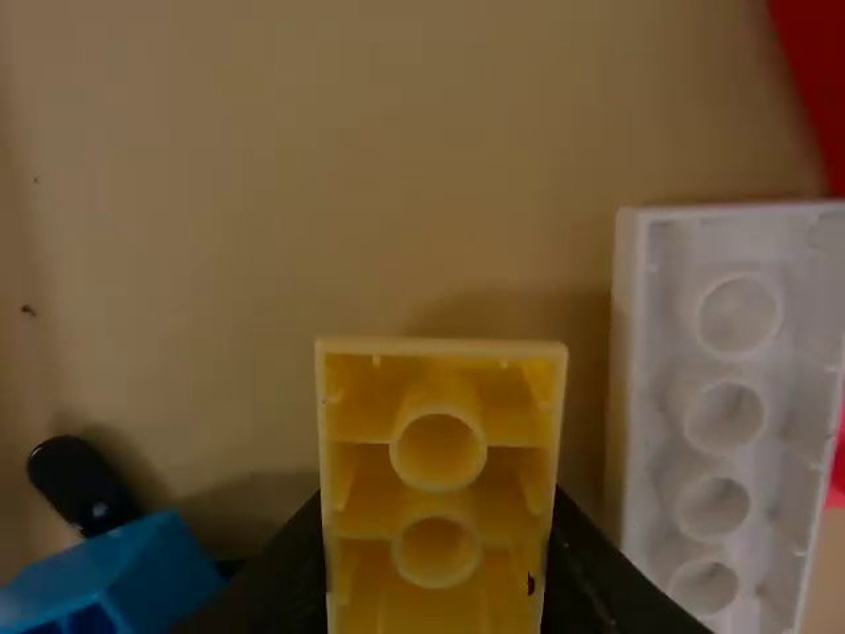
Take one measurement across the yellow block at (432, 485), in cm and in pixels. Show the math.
Actual size ≈ 3.3 cm
Endpoints: (321, 485), (555, 485)
Size in the image = 555 − 321 = 234 px
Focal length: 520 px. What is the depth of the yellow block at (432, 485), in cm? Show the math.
Distance from the camera = focal length × actual size ÷ size in the image = 520 × 3.3 ÷ 234 = 7.3 cm
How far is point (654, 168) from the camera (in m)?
0.084
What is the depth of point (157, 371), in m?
0.096
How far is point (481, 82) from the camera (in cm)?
8.1
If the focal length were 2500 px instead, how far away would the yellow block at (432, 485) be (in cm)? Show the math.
Distance from the camera = focal length × actual size ÷ size in the image = 2500 × 3.3 ÷ 234 = 35.3 cm
